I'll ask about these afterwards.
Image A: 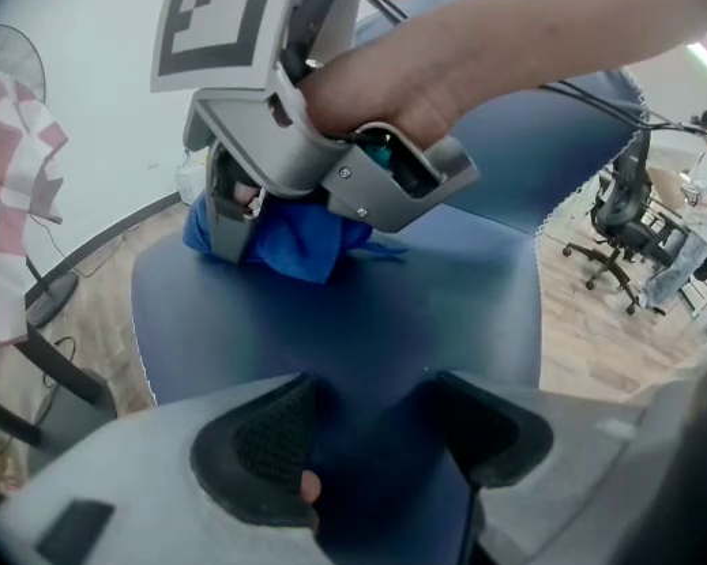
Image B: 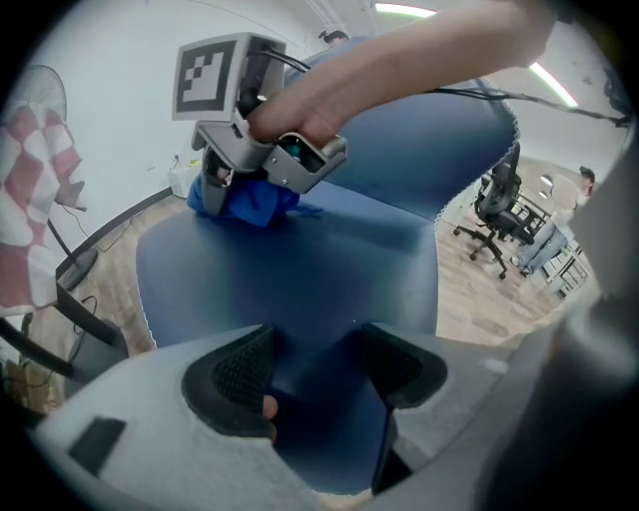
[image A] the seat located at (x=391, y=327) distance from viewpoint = 13.4 centimetres
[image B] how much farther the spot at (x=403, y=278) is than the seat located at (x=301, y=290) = 2.4 centimetres
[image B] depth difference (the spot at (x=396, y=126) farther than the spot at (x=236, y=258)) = 5.6 centimetres
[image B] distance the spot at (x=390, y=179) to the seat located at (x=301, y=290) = 27.1 centimetres
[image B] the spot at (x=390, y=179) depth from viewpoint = 26.3 centimetres
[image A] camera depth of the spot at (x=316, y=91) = 8.2 centimetres
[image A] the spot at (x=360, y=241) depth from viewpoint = 15.7 centimetres
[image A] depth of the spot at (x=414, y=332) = 13.1 centimetres
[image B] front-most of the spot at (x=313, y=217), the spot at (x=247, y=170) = the spot at (x=247, y=170)
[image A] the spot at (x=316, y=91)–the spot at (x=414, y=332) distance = 15.4 centimetres
